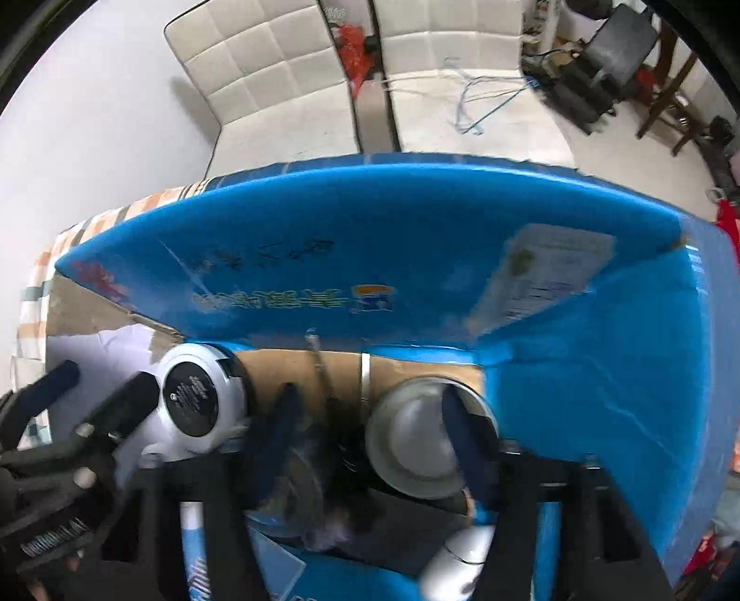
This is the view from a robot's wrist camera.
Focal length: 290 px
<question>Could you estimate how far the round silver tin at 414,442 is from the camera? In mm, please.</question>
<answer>132 mm</answer>
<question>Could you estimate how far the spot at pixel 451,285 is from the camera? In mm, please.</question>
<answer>106 mm</answer>
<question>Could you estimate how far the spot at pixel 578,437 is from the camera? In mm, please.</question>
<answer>90 mm</answer>
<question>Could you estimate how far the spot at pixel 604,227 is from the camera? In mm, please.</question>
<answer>65 mm</answer>
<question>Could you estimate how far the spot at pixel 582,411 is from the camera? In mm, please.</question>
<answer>91 mm</answer>
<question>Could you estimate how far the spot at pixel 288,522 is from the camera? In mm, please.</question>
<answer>112 mm</answer>
